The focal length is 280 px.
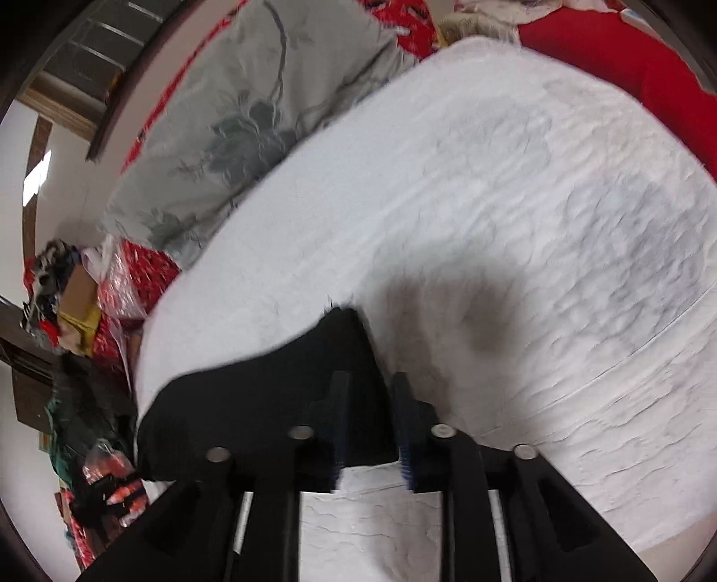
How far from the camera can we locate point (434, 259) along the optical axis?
0.532ft

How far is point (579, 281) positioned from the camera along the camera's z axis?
0.348 ft

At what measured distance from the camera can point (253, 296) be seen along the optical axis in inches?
10.59

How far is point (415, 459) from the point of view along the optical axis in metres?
0.069

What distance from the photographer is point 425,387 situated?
0.461ft

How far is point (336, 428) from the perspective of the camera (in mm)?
81

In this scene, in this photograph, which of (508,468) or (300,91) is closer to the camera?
(508,468)

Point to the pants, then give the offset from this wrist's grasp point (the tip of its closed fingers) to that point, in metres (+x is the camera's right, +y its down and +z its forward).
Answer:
(268, 403), offset (-0.078, 0.041, 0.071)

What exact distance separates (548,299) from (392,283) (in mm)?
96

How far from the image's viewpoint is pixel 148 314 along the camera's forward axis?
686 millimetres

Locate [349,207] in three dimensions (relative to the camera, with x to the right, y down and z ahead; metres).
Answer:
(-0.014, -0.085, 0.228)

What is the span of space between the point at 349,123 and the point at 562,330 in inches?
13.23

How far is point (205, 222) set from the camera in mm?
464

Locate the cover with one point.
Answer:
[515, 223]

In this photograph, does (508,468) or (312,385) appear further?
(312,385)

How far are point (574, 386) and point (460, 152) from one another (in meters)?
0.173

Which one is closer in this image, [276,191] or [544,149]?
[544,149]

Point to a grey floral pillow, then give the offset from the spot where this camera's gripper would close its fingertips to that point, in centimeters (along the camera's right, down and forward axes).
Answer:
(251, 120), offset (-16.6, -30.6, 18.1)

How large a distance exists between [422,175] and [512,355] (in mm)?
146

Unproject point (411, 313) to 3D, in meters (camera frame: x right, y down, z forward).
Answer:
(0.027, 0.005, 0.160)
